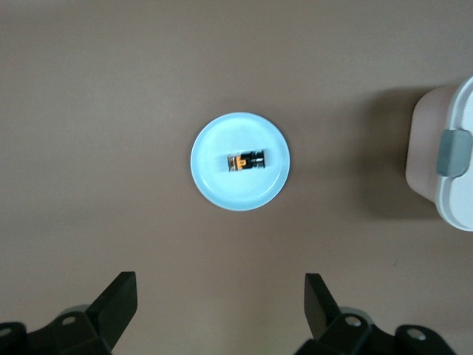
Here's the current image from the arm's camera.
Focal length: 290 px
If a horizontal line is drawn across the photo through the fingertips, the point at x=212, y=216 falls above it.
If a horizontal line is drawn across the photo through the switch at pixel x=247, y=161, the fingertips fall below it.
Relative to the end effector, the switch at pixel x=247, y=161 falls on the right.
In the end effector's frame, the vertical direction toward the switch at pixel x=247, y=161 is up.
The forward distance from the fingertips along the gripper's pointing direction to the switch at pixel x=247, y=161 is 355 mm.
